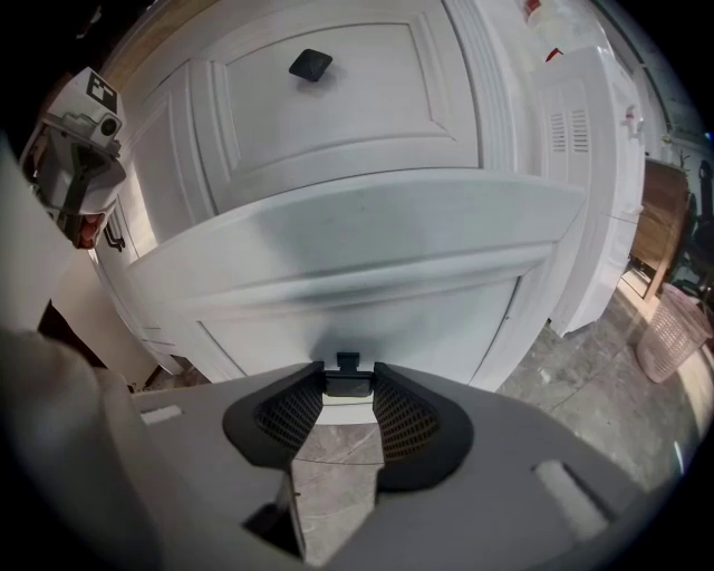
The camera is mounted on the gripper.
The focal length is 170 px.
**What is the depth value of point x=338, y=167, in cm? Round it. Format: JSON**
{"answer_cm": 14}

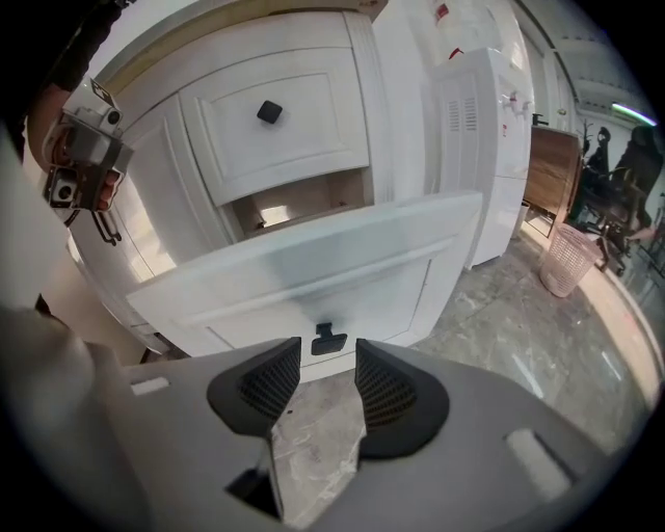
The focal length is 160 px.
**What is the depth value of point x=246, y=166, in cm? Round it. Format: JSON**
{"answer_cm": 22}

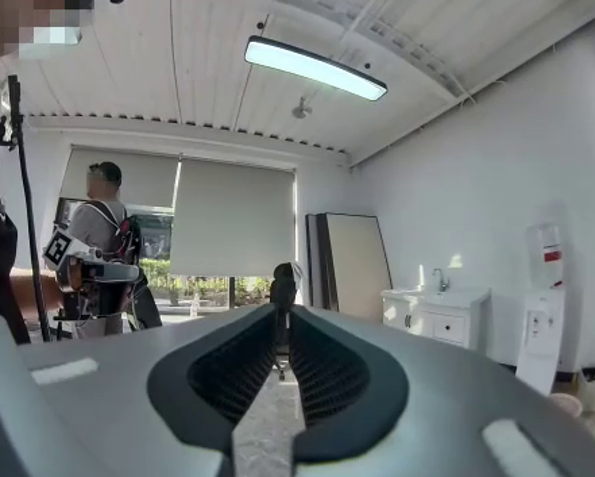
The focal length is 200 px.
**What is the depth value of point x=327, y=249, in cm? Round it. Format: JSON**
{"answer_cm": 275}

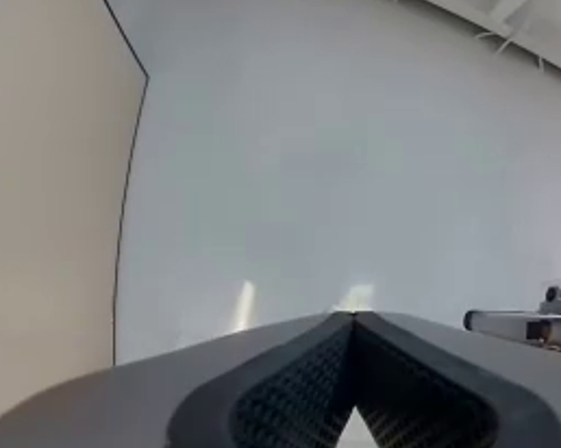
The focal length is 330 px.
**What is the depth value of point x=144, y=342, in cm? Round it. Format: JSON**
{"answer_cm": 136}

